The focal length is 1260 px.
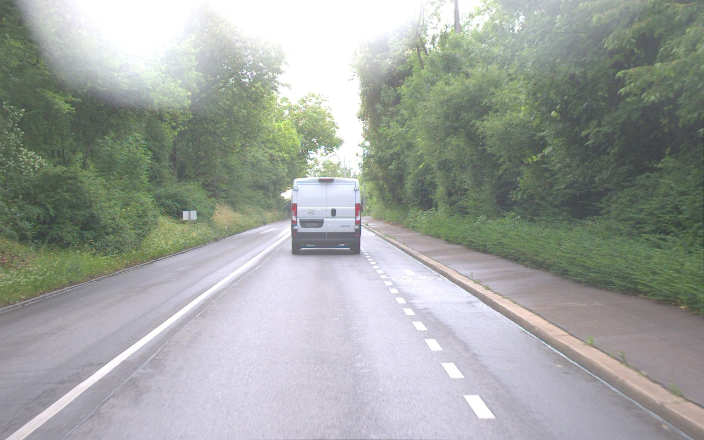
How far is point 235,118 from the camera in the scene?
7709 centimetres

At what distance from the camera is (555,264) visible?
22.5 metres

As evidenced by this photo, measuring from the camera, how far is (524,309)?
15.7m

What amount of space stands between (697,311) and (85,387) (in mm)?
7297

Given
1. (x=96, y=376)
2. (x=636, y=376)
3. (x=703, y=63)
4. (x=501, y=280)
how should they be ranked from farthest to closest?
1. (x=501, y=280)
2. (x=703, y=63)
3. (x=96, y=376)
4. (x=636, y=376)

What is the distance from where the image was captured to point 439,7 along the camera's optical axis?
182ft

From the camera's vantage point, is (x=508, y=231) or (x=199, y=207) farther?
(x=199, y=207)

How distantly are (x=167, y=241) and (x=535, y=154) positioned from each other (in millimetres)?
14212

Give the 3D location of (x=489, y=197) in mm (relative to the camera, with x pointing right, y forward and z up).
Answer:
(4403, 39478, 564)

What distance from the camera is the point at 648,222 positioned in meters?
19.4

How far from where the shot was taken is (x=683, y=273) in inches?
587

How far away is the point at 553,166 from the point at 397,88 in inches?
1562

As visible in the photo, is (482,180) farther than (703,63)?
Yes

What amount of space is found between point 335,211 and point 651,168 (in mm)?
13861

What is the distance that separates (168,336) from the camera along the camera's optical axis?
46.8ft

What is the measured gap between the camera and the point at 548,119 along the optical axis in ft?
80.0

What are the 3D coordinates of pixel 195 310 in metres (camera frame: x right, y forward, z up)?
(-2.16, 17.63, -1.32)

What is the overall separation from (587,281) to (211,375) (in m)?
9.99

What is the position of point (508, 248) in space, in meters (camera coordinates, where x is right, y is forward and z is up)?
(3.60, 28.43, -0.73)

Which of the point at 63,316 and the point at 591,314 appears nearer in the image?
the point at 591,314

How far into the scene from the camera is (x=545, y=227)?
26.6 m

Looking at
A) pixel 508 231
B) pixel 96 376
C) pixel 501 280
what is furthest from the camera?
pixel 508 231

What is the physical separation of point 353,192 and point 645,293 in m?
19.3
